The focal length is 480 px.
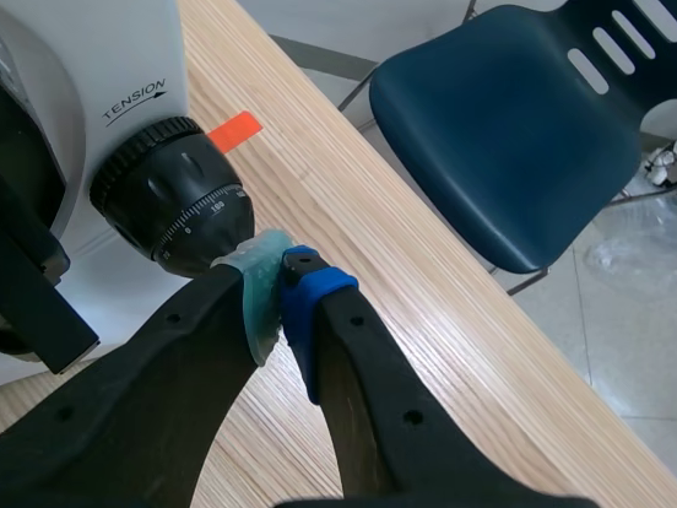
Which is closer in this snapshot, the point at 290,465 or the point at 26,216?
the point at 26,216

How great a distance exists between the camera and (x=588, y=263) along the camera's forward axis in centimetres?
139.5

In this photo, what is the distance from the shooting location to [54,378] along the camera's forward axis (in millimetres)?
272

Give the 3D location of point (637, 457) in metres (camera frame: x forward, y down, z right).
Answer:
(0.385, 0.162, 0.238)

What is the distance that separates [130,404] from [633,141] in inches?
42.86

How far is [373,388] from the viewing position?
0.073m

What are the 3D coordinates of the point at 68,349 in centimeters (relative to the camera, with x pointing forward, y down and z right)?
(12.3, 2.5, -7.1)

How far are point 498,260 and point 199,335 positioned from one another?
751 mm

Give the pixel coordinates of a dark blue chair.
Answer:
[502, 120]

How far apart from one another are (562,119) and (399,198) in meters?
0.664

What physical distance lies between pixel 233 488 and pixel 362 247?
0.606 ft

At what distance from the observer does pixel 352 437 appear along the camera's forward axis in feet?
0.257

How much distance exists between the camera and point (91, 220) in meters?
0.206

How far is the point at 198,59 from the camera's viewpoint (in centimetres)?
36.5

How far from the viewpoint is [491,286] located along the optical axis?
389 mm

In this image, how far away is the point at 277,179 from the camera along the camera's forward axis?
0.358 metres

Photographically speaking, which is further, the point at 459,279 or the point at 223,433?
the point at 459,279

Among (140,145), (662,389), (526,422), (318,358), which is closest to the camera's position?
(318,358)
